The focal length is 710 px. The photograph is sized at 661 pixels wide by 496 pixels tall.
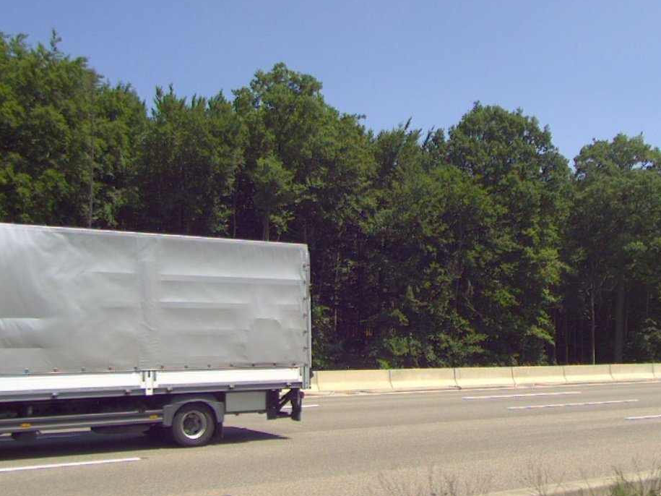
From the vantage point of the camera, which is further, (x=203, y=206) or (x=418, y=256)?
(x=418, y=256)

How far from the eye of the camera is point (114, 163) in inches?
2231

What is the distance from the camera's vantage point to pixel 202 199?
190 ft

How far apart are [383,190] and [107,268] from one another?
5428 centimetres

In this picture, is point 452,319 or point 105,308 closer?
point 105,308

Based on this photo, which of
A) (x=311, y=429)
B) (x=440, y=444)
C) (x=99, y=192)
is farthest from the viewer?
(x=99, y=192)

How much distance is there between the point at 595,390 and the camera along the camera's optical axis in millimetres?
24699

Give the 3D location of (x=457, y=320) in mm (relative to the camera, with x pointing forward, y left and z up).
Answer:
(61927, -11014, -6083)

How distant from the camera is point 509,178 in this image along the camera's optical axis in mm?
64996

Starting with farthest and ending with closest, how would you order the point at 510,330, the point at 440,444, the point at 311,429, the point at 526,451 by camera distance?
the point at 510,330 → the point at 311,429 → the point at 440,444 → the point at 526,451

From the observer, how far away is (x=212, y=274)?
12.5 m

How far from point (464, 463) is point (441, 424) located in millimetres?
4760

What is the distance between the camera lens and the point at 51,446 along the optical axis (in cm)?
1129

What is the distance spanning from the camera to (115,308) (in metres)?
11.5

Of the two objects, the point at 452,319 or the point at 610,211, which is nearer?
the point at 452,319

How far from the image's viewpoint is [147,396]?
41.1ft

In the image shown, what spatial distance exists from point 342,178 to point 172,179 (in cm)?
1451

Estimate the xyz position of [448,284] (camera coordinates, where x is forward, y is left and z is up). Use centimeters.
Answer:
(6138, -1008, -308)

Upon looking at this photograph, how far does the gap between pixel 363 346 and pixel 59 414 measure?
586cm

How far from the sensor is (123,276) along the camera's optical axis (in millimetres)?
11651

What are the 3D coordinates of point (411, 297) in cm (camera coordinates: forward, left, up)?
(5935, -668, -401)

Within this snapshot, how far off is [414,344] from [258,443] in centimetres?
4792

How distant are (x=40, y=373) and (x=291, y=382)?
4524 millimetres
